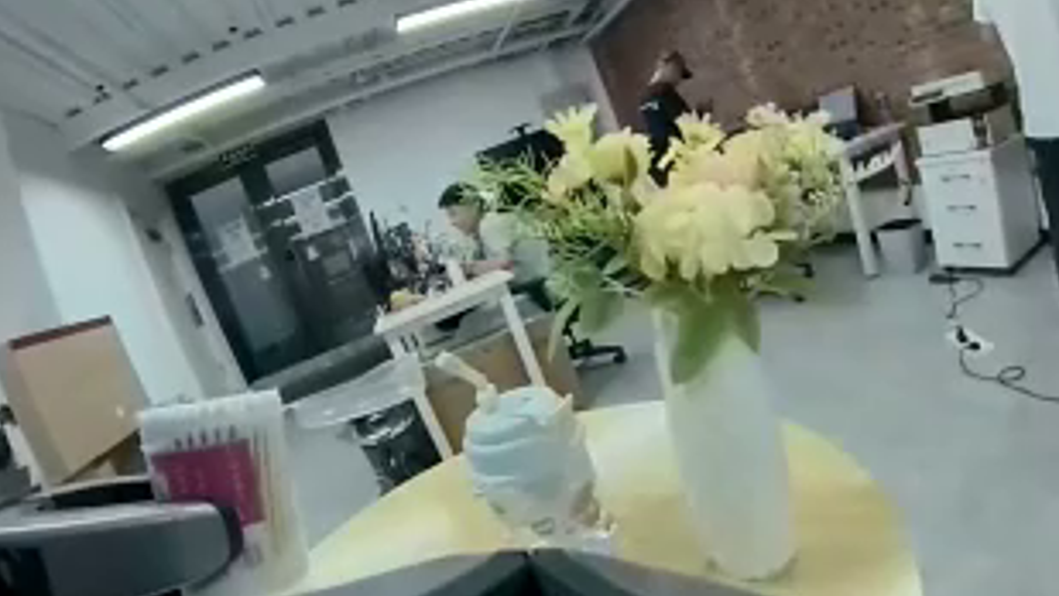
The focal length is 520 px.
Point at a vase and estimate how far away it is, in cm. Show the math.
Pixel: (724, 423)
Opposite edges: (672, 451), (780, 430)
Size in pixels = sqrt((780 - 672)^2 + (451 - 430)^2) = 110 px
Real size: about 6.7 cm
Depth = focal length * real size / size in pixels = 520 * 6.7 / 110 = 31.7 cm
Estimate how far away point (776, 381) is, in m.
2.002
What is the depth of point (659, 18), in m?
4.274
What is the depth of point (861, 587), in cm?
27.2
